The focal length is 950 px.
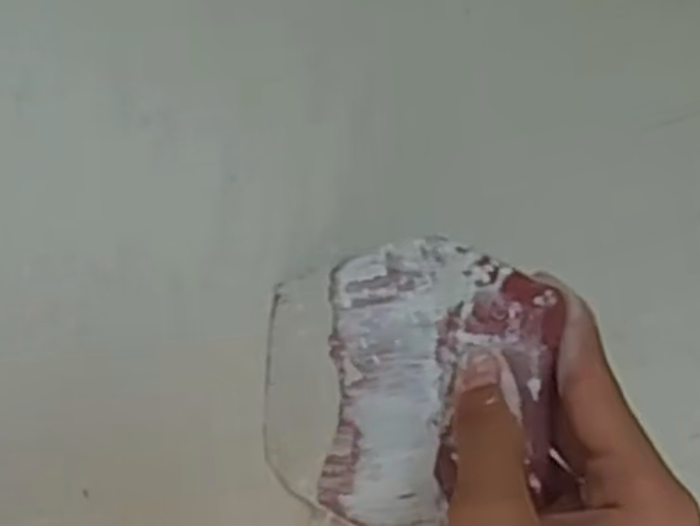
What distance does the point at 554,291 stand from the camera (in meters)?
0.300

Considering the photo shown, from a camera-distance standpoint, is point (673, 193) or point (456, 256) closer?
point (456, 256)

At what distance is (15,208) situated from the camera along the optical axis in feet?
0.974

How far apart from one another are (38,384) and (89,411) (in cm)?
1.9

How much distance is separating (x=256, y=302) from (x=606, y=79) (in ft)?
0.539

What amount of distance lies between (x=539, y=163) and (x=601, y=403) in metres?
0.117

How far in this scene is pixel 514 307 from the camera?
304mm

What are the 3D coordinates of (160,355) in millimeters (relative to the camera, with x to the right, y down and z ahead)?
(-64, 31, 316)

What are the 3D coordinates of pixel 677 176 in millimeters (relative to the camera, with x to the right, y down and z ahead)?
(132, -35, 392)

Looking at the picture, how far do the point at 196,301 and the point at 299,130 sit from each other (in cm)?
6.9

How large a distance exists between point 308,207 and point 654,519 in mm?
148

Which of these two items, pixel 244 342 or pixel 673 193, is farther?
pixel 673 193

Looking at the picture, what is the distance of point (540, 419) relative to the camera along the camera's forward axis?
30.1 centimetres

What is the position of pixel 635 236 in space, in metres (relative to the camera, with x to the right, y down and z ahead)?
(0.113, -0.011, 0.384)

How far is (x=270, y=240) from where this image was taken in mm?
325

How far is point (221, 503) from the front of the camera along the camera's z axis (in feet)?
1.056

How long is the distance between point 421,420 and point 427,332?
1.15 inches

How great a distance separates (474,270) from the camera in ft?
1.010

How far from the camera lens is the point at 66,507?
0.302m

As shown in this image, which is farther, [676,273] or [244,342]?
[676,273]

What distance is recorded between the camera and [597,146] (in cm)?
37.8
